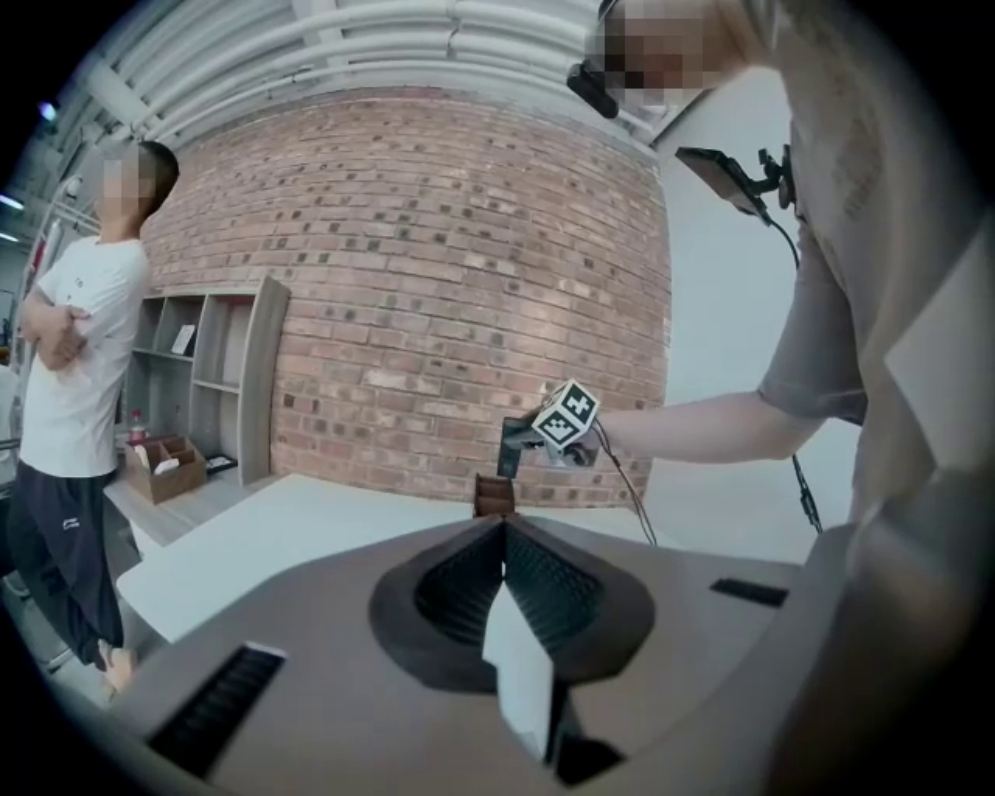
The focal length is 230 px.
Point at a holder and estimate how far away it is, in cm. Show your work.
Pixel: (496, 495)
Edges: (474, 495), (513, 495)
Apparent size = 513 − 474 = 39 px
Real size ≈ 10.4 cm
Depth = focal length × real size ÷ apparent size = 230 × 10.4 ÷ 39 = 61.3 cm
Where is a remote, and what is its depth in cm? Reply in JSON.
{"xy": [509, 448], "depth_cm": 48.1}
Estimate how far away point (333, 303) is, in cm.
61.0
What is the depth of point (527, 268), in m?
0.71
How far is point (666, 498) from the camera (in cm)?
73.7
